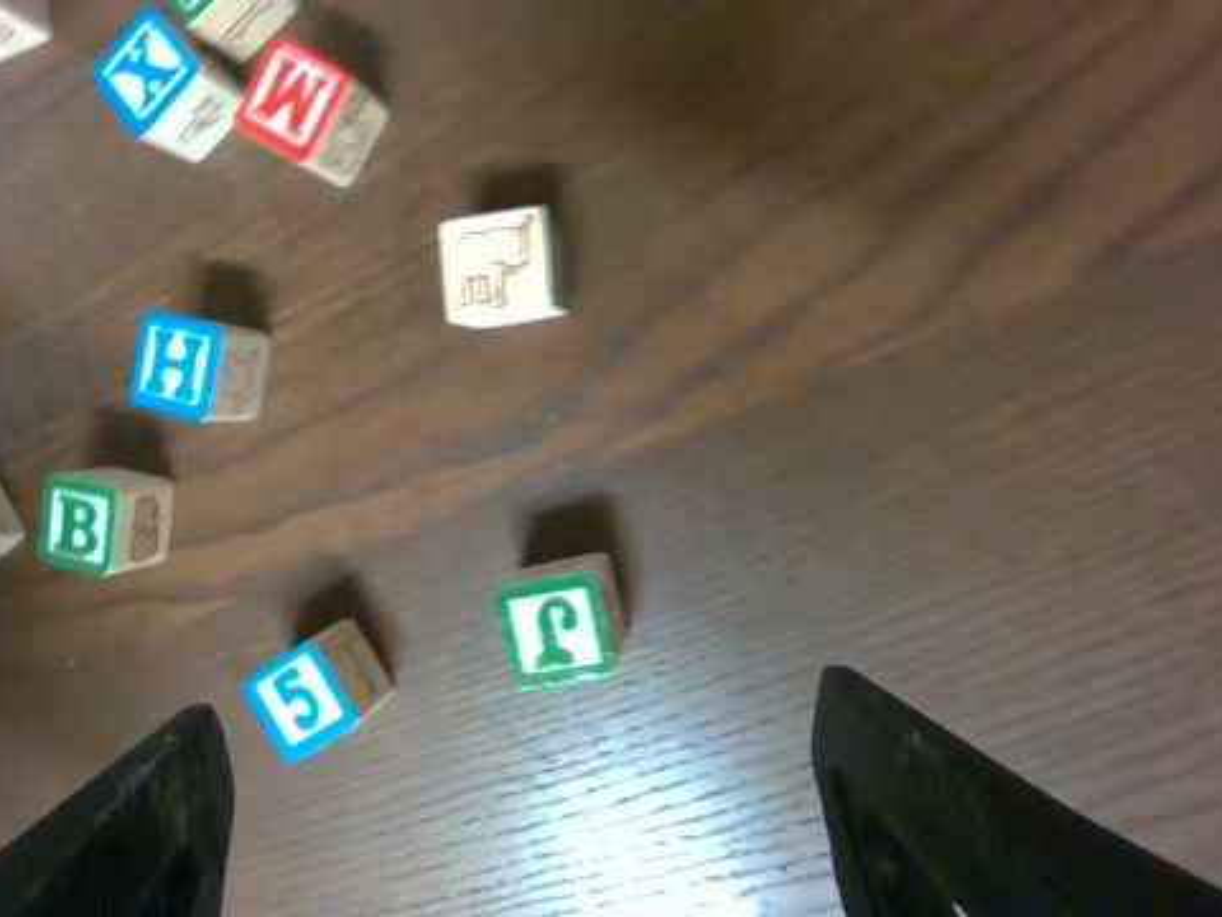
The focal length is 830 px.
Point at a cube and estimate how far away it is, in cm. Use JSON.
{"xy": [311, 113], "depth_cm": 24.6}
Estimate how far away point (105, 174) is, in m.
0.301
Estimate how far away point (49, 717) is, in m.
0.321
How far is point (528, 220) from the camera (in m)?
0.230
